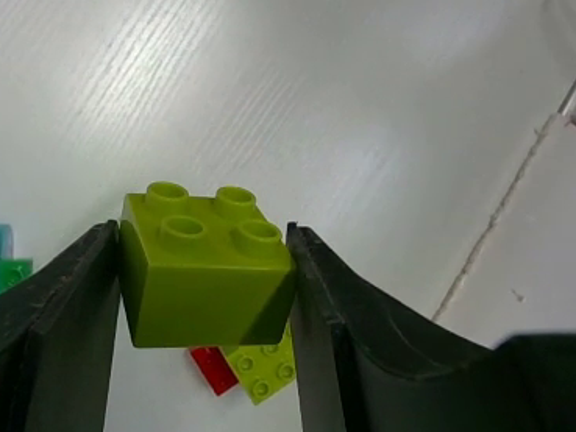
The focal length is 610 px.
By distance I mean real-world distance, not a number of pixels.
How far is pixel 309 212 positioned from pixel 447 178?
0.318 feet

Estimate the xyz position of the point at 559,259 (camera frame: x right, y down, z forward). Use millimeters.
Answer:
(183, 29, 436)

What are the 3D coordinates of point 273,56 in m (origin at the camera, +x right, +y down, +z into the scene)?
(-0.009, -0.099, 0.375)

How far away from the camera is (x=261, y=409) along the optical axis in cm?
39.0

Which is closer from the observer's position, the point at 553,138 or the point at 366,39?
the point at 366,39

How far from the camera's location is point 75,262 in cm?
11.5

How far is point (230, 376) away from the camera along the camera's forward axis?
361mm

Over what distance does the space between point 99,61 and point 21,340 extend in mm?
297

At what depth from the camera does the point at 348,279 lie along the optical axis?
108 millimetres

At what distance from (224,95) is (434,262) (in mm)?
176

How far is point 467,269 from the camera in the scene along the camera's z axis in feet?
1.38

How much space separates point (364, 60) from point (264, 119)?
0.08 m

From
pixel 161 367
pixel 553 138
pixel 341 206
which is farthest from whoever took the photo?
pixel 553 138

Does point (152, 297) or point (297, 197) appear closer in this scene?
point (152, 297)

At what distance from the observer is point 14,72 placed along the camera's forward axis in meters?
0.33

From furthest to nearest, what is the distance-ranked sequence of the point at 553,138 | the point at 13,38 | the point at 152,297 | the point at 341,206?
1. the point at 553,138
2. the point at 341,206
3. the point at 13,38
4. the point at 152,297

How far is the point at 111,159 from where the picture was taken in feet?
1.16

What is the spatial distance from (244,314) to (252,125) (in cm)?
25.8

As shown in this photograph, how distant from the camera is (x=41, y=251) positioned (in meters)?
0.34

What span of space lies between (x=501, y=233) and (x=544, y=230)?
32 millimetres

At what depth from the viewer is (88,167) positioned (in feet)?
1.14

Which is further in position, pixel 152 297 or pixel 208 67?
pixel 208 67

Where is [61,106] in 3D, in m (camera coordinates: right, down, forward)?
(-0.132, -0.063, 0.342)
